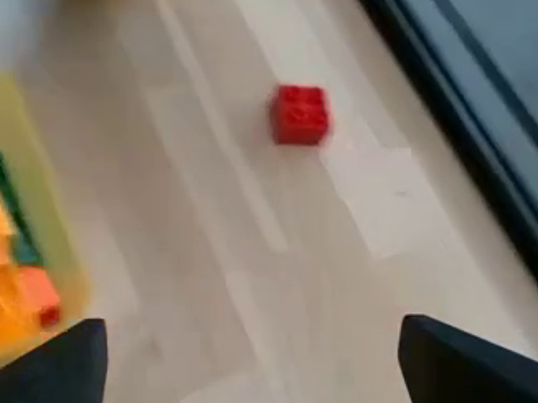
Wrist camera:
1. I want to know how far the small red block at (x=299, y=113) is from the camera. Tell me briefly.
About 0.324 m.
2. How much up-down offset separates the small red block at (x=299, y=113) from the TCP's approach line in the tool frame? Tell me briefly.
Should be 0.025 m up.
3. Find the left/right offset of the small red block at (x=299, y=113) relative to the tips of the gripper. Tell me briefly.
From here, 0.050 m to the right.
